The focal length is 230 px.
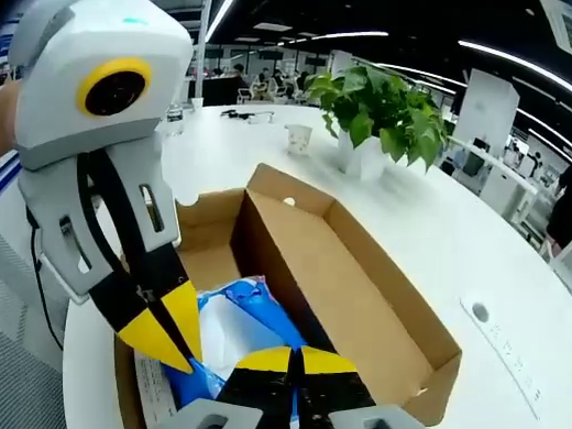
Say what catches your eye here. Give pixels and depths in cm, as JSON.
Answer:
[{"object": "potted plant", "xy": [382, 114], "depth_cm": 44.5}, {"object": "cup", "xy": [298, 138], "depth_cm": 64.8}]

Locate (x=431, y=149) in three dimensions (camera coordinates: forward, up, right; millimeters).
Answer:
(444, 159, 330)

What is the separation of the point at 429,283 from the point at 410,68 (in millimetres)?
6348

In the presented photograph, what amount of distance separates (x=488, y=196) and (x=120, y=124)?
3156 mm

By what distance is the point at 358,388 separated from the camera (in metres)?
0.06

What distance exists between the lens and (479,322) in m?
0.24

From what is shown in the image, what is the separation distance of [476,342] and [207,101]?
283.4 cm

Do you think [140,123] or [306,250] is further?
[306,250]

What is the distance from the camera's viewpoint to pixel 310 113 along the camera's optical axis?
1.35 metres

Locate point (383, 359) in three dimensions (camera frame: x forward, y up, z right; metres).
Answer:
(0.153, -0.118, 0.080)

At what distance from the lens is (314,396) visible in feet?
0.19

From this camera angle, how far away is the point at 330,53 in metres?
5.09

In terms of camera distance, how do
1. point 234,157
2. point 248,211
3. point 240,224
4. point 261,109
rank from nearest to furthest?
point 248,211
point 240,224
point 234,157
point 261,109

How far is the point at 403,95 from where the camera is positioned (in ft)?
1.39

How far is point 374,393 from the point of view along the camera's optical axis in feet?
0.37

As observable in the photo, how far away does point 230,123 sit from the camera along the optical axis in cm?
95.8

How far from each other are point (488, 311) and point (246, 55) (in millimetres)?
6762

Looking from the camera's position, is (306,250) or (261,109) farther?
(261,109)
